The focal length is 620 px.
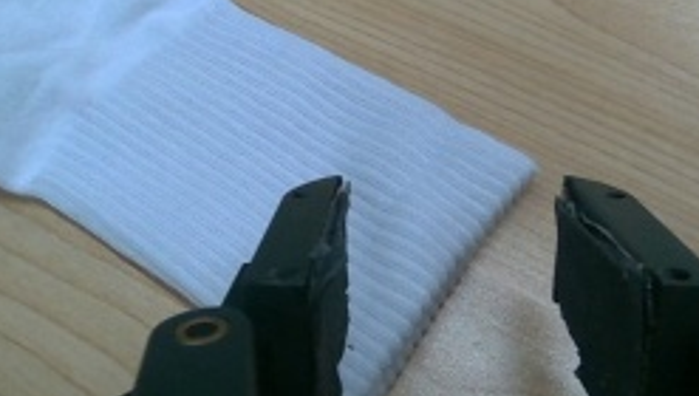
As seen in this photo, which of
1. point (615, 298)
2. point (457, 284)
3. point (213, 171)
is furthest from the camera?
point (213, 171)

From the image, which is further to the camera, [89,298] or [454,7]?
[454,7]

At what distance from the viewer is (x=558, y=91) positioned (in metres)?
0.155

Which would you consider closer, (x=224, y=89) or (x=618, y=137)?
(x=618, y=137)

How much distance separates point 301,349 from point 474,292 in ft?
0.229

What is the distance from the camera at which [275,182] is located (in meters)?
0.154

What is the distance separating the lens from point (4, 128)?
0.172 m

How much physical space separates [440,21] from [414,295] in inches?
3.15

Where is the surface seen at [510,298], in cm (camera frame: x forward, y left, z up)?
(13.3, -3.6, -2.2)

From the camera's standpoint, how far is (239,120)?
16.4 cm

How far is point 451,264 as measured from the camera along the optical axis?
138 mm

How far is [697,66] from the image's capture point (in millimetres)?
152

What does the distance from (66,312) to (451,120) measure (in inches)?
4.02

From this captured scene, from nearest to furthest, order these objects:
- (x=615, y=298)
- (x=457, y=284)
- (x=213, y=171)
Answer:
(x=615, y=298)
(x=457, y=284)
(x=213, y=171)

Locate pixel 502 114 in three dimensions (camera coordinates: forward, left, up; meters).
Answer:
(0.154, -0.039, 0.021)

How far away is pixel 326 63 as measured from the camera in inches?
6.62

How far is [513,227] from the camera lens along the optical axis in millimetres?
140

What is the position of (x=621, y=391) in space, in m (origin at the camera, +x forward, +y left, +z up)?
(0.076, -0.035, -0.025)

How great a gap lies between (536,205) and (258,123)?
0.073 meters

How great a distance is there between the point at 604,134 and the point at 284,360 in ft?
0.353

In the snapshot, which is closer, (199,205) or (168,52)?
(199,205)

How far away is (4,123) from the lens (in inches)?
6.80

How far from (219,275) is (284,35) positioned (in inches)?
2.80
